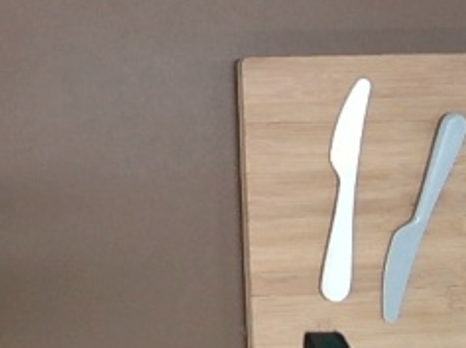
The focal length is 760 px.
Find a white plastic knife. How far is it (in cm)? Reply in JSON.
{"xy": [345, 150], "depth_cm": 59.6}
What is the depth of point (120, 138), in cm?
59.4
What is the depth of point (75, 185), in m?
0.587
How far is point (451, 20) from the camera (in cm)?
63.2
